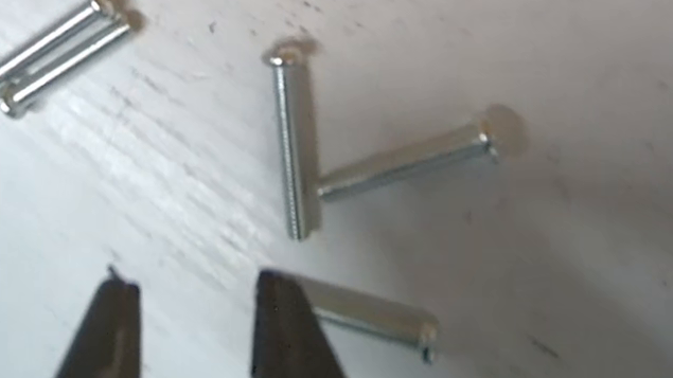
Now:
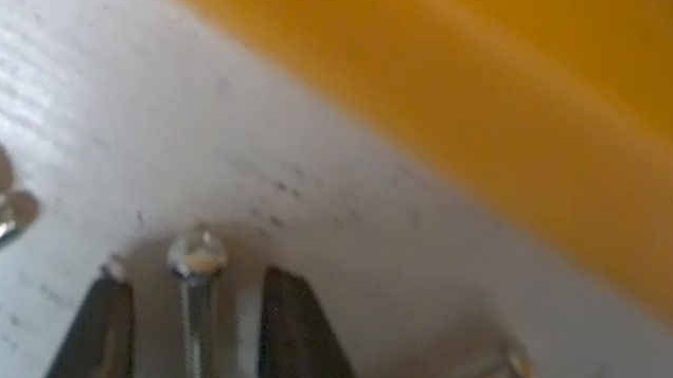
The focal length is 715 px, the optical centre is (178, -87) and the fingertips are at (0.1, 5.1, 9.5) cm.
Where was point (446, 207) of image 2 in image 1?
[426, 16]
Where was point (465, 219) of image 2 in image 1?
[440, 26]
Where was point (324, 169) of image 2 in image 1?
out of view
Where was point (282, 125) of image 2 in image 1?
out of view
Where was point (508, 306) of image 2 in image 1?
[475, 90]
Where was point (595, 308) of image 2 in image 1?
[543, 93]
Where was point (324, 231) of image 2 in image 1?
[337, 36]
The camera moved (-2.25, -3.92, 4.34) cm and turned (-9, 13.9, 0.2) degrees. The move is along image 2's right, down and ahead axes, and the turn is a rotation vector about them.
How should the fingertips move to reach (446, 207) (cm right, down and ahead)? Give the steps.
Match in image 1: (426, 16)
Lens distortion: small
Without the rotation = (426, 16) rotated by (9, -13.9, -0.2) degrees = (242, -100)
Disparity in y = -100 − 207 = -307 px
Pixels from centre = -100 − (-87) = -13 px
Depth = (focal length × move down − pixels from centre × move ahead) ÷ disparity = (715 × (-3.92) − (-13) × 4.34) ÷ (-307) = (-2802.8 − (-56.42)) ÷ (-307) = -2746.38 ÷ (-307) = 8.9 cm
Right of the camera ≈ 3.4 cm
Down from the camera ≈ 3.4 cm
Offset = (right, down, depth) − fingertips = (3.4, 3.4, 8.9) − (0.1, 5.1, 9.5) = (3.3, -1.7, -0.6) cm
Between the fingers? maybe
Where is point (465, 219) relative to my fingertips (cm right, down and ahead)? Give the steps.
Match in image 1: (440, 26)
Lens distortion: small
Without the rotation = (440, 26) rotated by (9, -13.9, -0.2) degrees = (254, -91)
Disparity in y = -91 − 219 = -310 px
Pixels from centre = -91 − (-87) = -4 px
Depth = (focal length × move down − pixels from centre × move ahead) ÷ disparity = (715 × (-3.92) − (-4) × 4.34) ÷ (-310) = (-2802.8 − (-17.36)) ÷ (-310) = -2785.44 ÷ (-310) = 9.0 cm
Right of the camera ≈ 3.6 cm
Down from the camera ≈ 3.6 cm
Offset = (right, down, depth) − fingertips = (3.6, 3.6, 9.0) − (0.1, 5.1, 9.5) = (3.5, -1.5, -0.5) cm
Between the fingers? maybe
